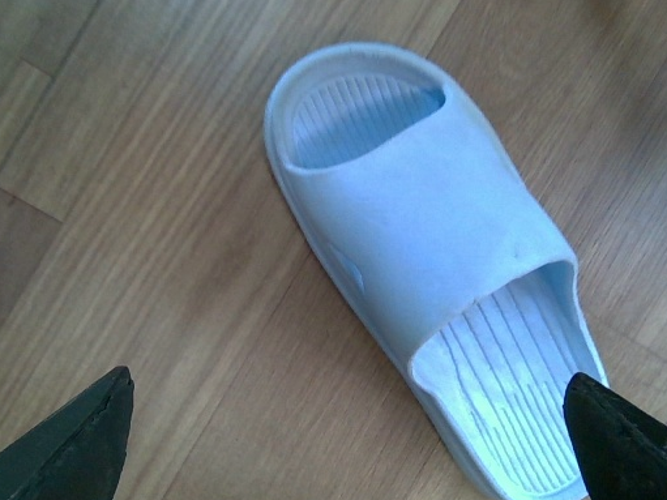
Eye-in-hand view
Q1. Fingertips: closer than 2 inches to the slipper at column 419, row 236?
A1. No

